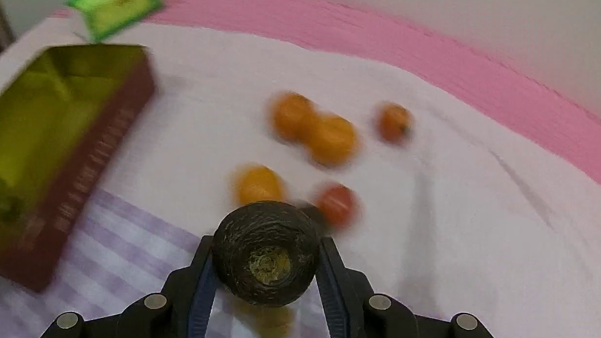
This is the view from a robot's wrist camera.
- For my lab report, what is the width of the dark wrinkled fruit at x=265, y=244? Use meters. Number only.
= 0.038
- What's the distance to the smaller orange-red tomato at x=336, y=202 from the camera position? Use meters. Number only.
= 0.189
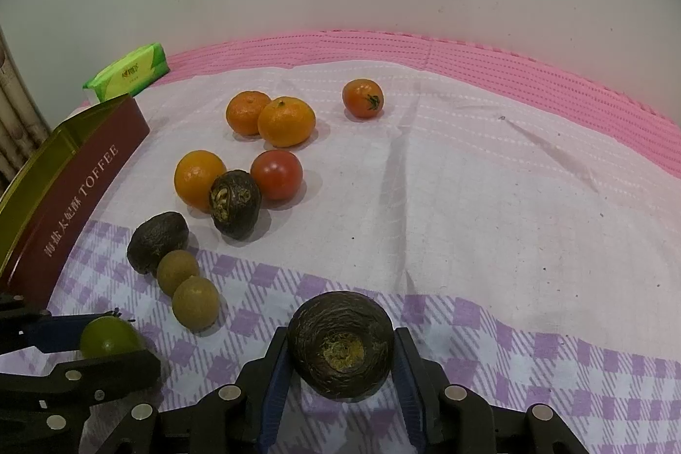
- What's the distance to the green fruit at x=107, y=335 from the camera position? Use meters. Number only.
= 0.100
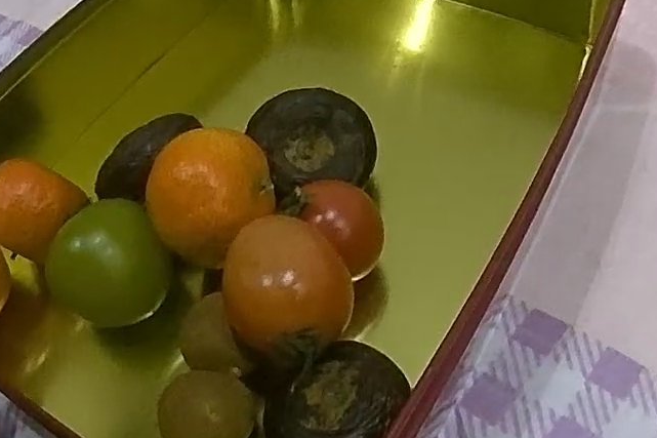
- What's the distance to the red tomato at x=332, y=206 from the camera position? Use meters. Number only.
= 0.166
